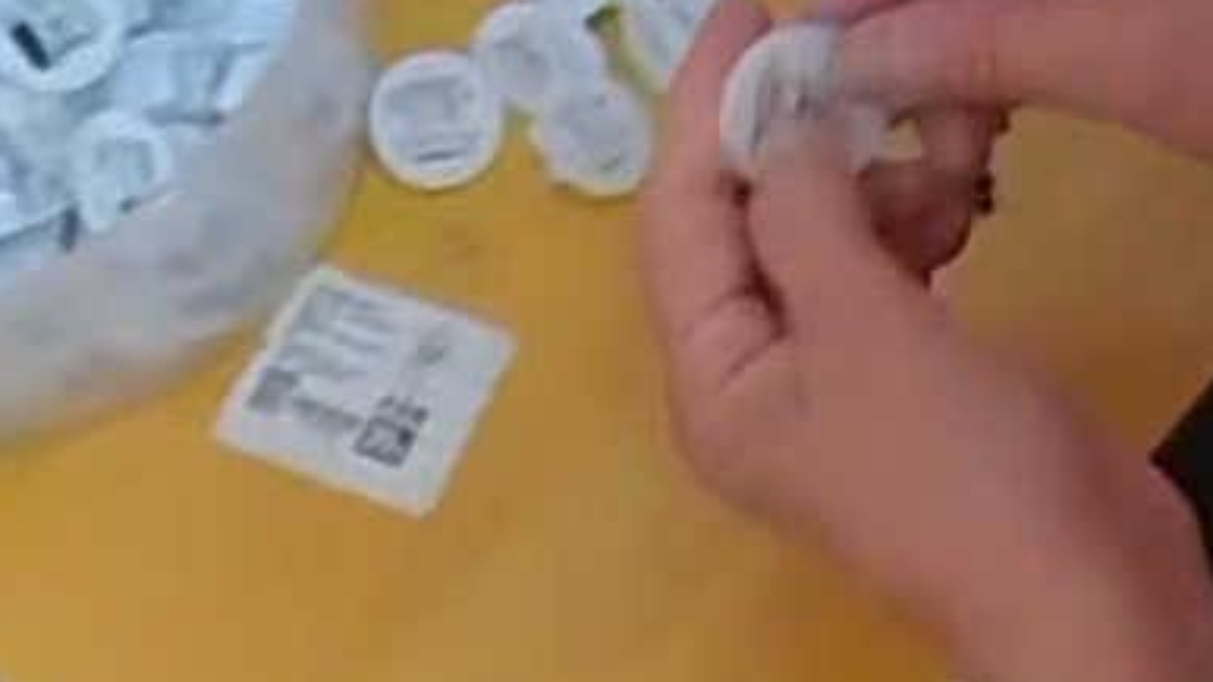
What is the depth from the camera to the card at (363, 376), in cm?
53.4
